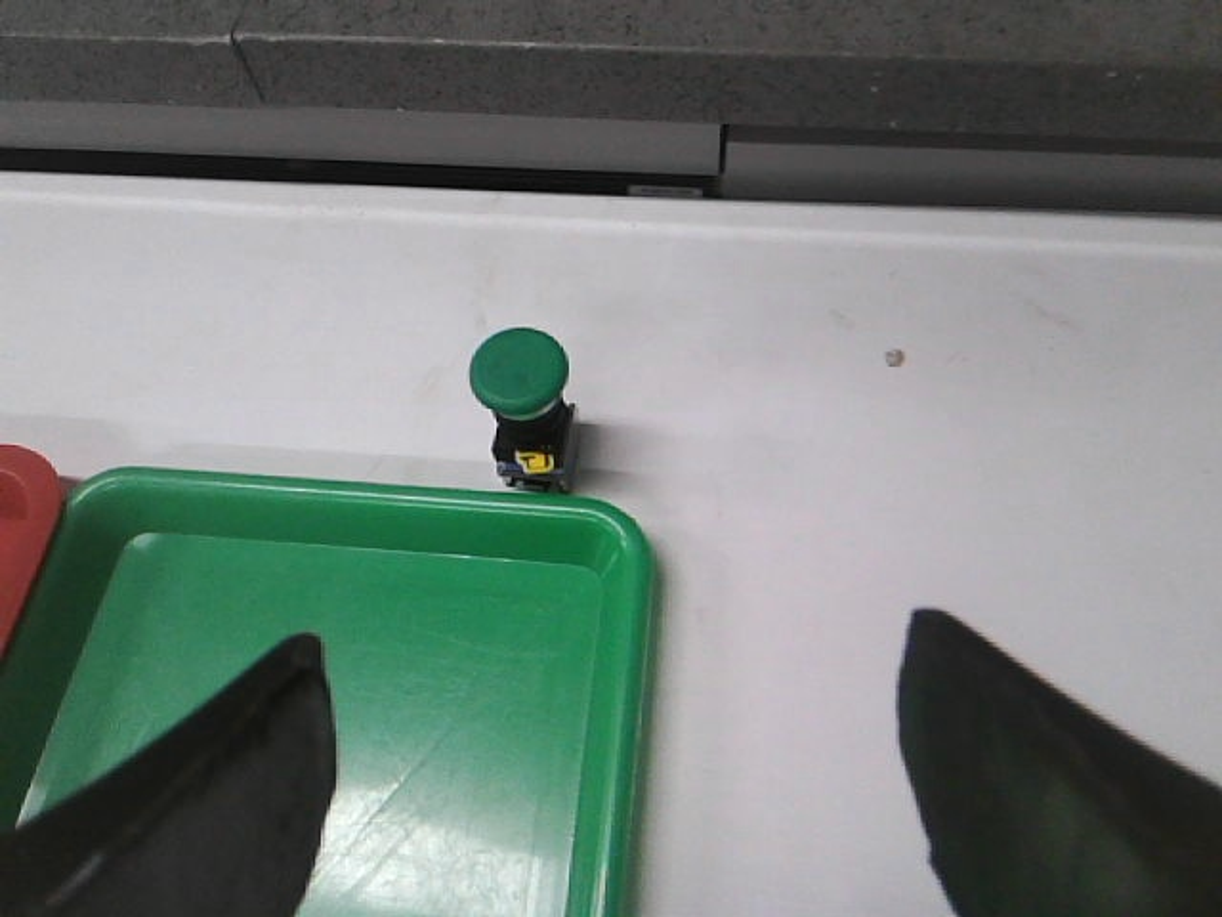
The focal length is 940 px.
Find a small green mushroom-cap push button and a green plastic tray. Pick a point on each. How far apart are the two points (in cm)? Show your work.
Small green mushroom-cap push button: pixel (520, 367), depth ≈ 35.4 cm
Green plastic tray: pixel (482, 619), depth ≈ 38.6 cm
Offset in the image plane ≈ 10.3 cm
Depth offset = 38.6 - 35.4 = 3.2 cm
Distance = √(offset in the image plane² + depth offset²) = √(10.3² + 3.2²) = 10.8 cm
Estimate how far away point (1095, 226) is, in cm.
46.7
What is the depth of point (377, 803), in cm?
35.3
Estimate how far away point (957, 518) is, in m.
0.40
